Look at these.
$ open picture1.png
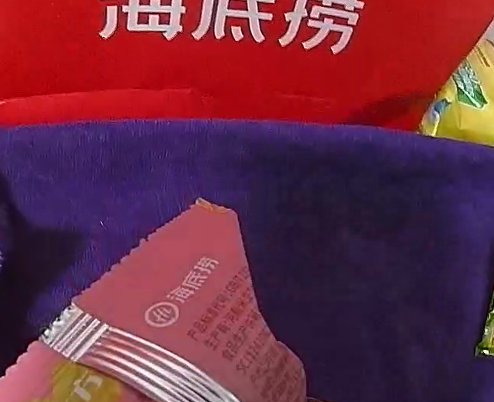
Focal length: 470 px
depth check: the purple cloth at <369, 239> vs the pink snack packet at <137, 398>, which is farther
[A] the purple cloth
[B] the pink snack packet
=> A
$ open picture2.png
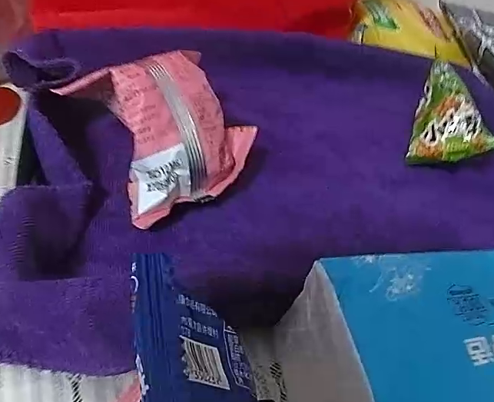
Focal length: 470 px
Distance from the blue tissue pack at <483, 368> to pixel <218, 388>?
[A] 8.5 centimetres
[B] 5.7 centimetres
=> A
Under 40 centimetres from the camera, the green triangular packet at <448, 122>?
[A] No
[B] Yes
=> B
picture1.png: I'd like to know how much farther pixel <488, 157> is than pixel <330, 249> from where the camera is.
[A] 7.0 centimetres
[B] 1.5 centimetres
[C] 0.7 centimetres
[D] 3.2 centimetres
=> D
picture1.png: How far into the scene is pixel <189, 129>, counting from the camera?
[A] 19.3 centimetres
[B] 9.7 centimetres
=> A
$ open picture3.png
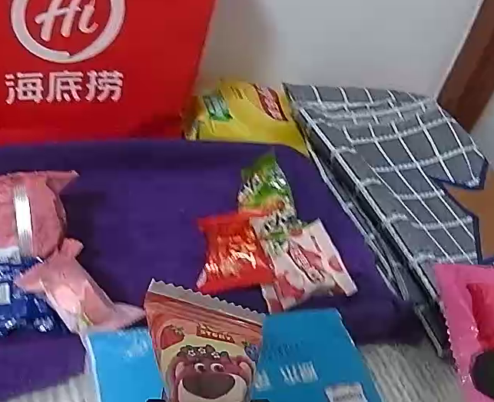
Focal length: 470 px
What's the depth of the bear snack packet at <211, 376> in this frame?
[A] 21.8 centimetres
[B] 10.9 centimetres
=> B
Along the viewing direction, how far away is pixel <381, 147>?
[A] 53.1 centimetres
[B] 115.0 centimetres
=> A
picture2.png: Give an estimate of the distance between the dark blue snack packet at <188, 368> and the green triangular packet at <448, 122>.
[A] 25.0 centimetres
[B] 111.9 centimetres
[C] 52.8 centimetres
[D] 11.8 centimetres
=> A
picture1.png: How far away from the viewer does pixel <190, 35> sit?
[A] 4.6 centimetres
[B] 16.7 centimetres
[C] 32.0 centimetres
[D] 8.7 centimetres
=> B
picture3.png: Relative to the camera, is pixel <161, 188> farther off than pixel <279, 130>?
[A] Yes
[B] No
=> B
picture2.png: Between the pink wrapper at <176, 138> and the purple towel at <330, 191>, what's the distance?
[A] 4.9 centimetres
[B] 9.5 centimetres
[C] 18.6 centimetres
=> B
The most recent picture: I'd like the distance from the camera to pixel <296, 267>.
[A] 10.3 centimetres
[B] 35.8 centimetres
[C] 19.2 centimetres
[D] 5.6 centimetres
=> B
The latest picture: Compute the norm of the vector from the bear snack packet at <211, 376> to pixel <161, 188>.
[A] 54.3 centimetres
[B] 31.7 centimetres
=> B
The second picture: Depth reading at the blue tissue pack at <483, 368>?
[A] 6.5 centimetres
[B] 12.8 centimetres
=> B
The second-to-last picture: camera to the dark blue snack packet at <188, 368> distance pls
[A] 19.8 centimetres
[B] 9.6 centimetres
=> B
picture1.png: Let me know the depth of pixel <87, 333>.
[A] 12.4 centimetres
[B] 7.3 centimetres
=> B
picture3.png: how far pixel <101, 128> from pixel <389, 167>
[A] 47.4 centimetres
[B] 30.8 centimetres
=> B
